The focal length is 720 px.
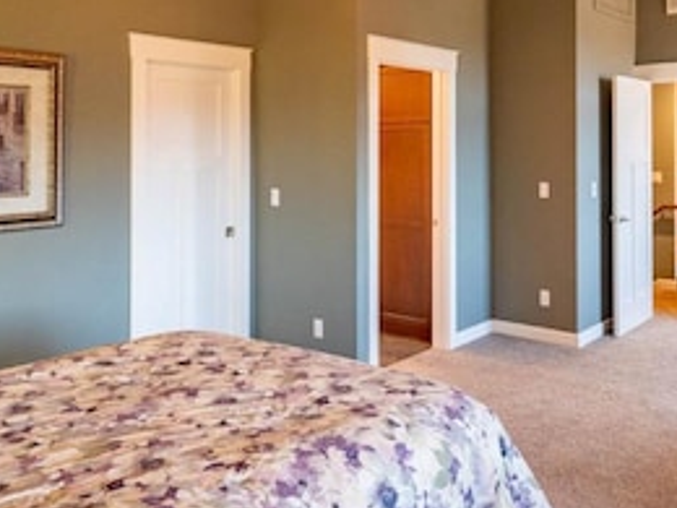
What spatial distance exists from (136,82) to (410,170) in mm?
2112

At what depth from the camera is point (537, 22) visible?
4.80m

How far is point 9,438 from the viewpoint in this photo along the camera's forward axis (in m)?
1.89

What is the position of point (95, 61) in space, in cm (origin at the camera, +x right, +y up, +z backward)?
(-125, 103, -380)

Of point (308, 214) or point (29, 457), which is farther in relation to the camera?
point (308, 214)

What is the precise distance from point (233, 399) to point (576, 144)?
137 inches

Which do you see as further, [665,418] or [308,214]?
[308,214]

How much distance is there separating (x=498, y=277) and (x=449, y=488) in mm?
3559

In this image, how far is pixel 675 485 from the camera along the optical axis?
9.67ft

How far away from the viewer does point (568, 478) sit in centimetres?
306

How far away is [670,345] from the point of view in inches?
191

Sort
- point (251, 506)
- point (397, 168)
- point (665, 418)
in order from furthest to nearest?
point (397, 168), point (665, 418), point (251, 506)

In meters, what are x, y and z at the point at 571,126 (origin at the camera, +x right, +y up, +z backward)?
(1.61, 0.89, -4.74)

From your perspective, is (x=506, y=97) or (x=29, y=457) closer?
(x=29, y=457)

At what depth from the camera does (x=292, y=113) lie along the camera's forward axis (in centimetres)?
438

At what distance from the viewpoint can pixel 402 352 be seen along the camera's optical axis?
4.92 metres

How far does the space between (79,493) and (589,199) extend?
4.15m

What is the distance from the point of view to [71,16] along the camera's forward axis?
3680 mm

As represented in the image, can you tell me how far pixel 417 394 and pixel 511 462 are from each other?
1.08 feet

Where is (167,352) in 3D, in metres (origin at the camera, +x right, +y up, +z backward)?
(-0.55, -0.31, -2.53)

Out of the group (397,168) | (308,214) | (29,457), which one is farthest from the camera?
(397,168)

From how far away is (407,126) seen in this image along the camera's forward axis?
17.1 feet

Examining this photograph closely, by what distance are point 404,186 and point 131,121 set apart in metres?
2.11
